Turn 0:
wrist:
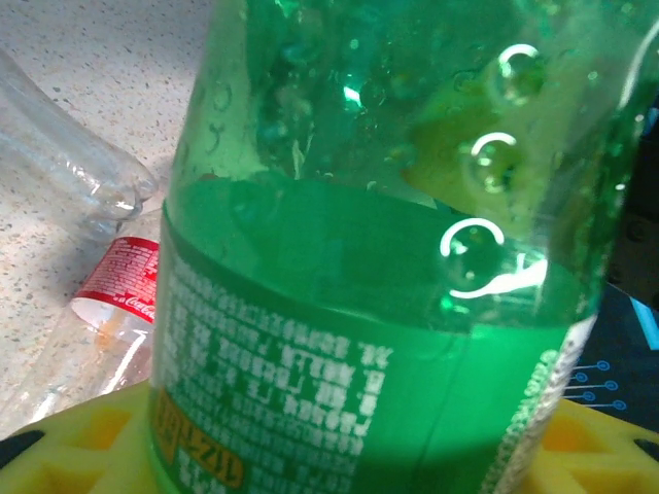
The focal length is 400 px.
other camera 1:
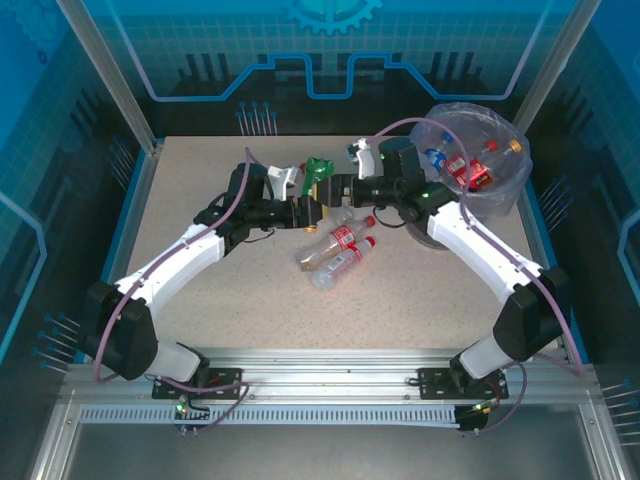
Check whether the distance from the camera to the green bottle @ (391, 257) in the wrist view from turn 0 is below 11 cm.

yep

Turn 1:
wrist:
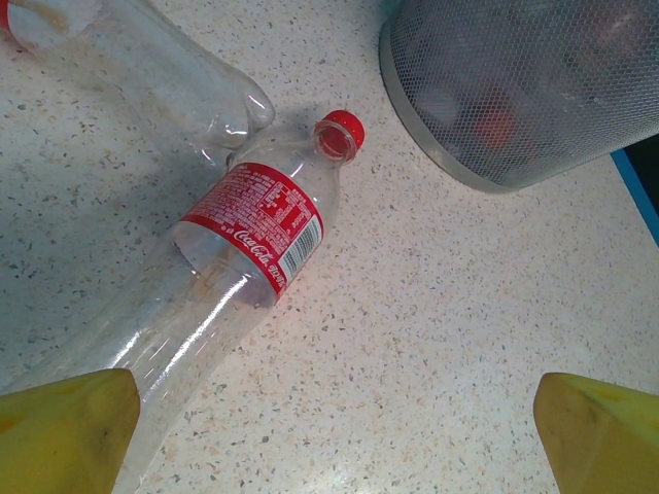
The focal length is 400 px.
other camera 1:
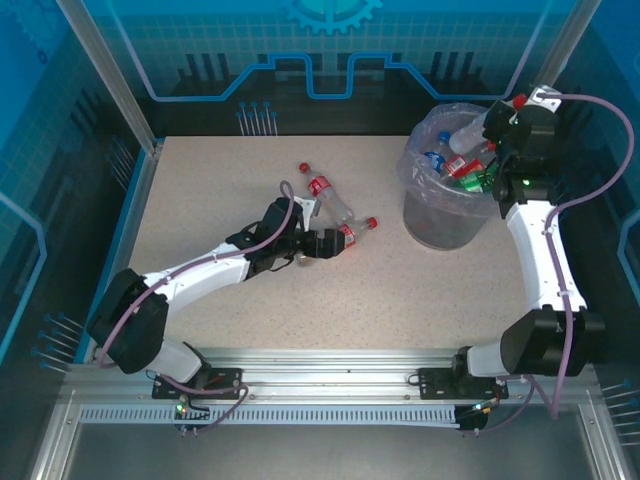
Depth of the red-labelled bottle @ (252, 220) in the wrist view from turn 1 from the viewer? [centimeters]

Around 18.0 cm.

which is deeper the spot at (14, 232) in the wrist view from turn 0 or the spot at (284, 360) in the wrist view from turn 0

The spot at (14, 232) in the wrist view from turn 0 sits farther back.

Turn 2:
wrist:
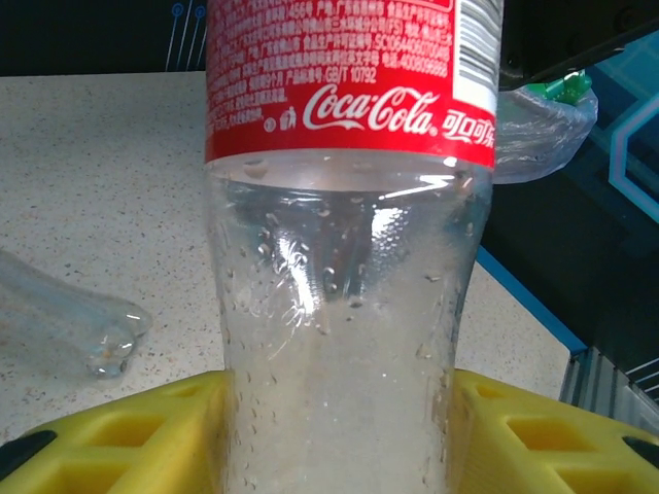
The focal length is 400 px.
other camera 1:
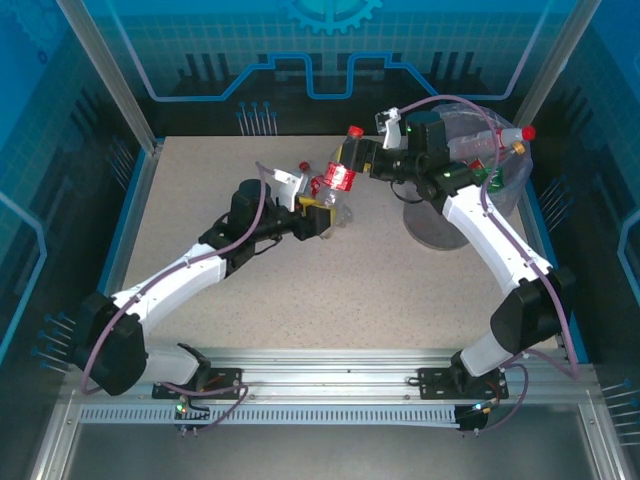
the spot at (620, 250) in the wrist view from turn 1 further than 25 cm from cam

yep

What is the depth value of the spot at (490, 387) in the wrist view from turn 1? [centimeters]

Maybe 29.8 cm.

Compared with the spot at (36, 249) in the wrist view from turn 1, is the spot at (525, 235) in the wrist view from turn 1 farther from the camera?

yep

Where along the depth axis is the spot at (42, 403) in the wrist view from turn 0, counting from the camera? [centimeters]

23.0 cm from the camera.

